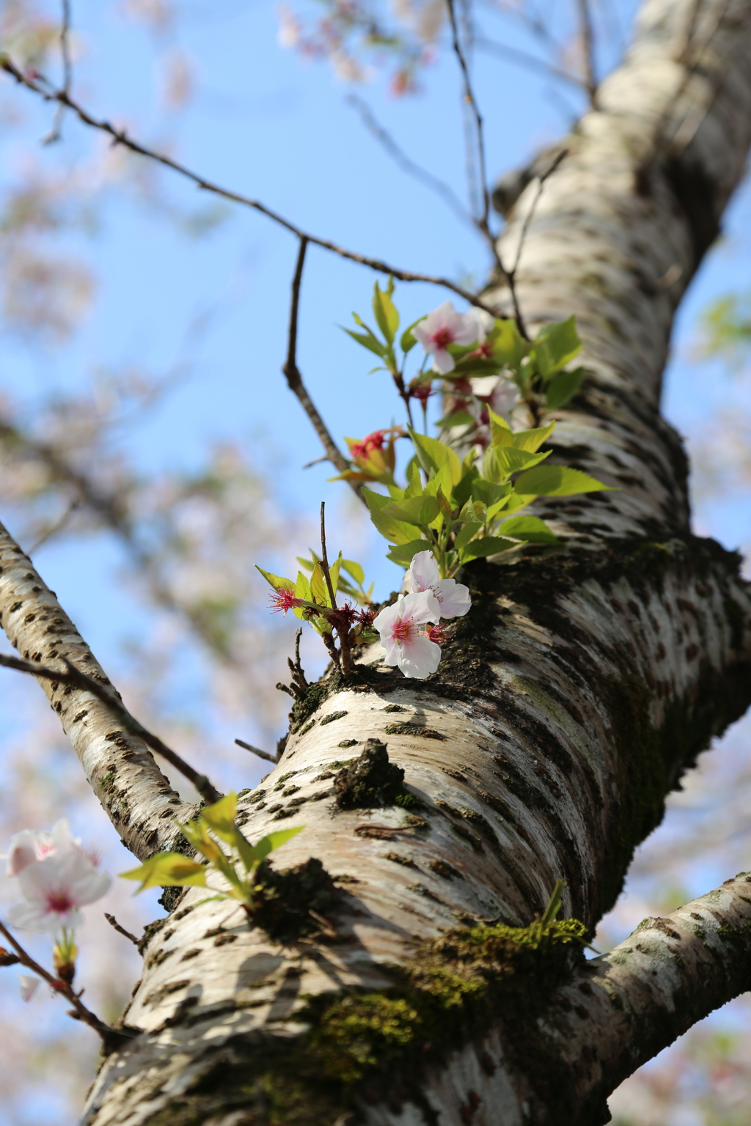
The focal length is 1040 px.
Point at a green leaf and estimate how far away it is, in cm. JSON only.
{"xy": [557, 482], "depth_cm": 42.9}
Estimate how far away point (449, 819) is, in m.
0.330
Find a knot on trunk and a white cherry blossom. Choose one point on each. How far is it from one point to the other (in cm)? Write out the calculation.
Knot on trunk: at (368, 779), depth ≈ 32.9 cm
White cherry blossom: at (410, 634), depth ≈ 37.9 cm
Difference across the image ≈ 4.5 cm
Depth difference = 37.9 − 32.9 = 5.0 cm
Distance = √(difference across the image² + depth difference²) = √(4.5² + 5.0²) = 6.7 cm
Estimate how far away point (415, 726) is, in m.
0.366
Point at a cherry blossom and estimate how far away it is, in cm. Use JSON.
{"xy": [53, 880], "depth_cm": 29.2}
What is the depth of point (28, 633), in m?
0.403
